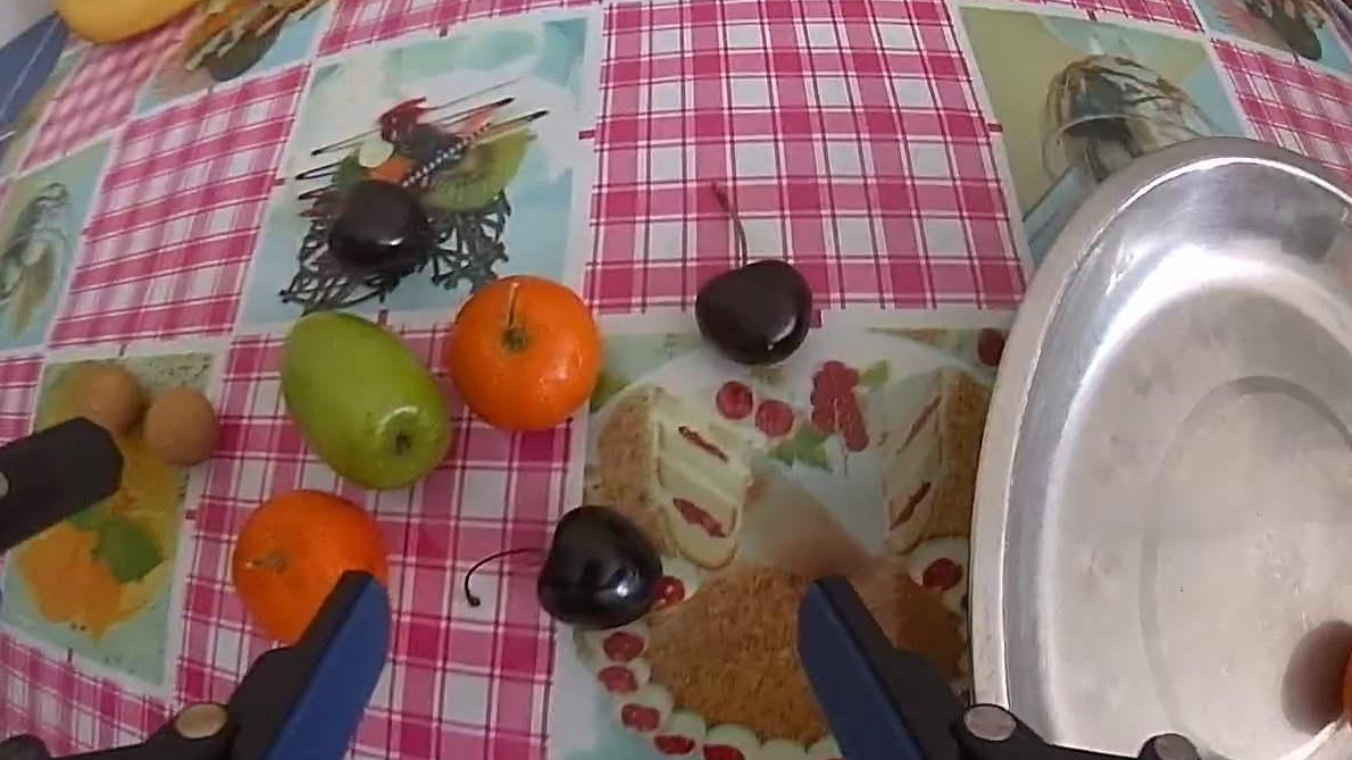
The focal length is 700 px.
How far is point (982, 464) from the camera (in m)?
0.121
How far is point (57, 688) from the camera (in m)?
0.189
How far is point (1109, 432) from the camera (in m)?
0.142
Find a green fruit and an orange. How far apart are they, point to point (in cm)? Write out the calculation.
Green fruit: pixel (361, 397), depth ~ 15.7 cm
Orange: pixel (526, 340), depth ~ 15.7 cm
Offset in the image plane ~ 4.1 cm
Depth offset = 15.7 - 15.7 = 0.0 cm
Straight-line distance = sqrt(offset in the image plane**2 + depth offset**2) = sqrt(4.1**2 + 0.0**2) = 4.1 cm
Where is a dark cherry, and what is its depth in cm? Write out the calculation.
Location: (602, 570)
Edge pixels: (581, 627), (622, 515)
Span in the image = sqrt((622 - 581)**2 + (627 - 515)**2) = 119 px
Actual span ~ 2.6 cm
Distance = focal length * actual span / span in the image = 700 * 2.6 / 119 = 15.3 cm
